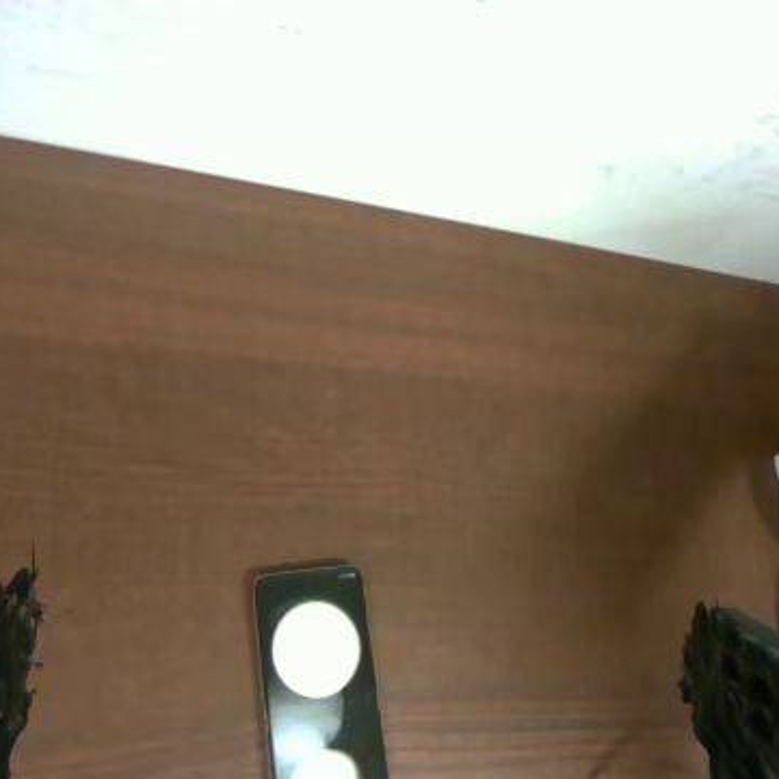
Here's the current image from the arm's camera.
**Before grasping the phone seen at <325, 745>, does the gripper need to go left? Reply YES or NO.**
YES.

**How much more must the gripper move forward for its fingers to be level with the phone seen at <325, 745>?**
About 21.1 cm.

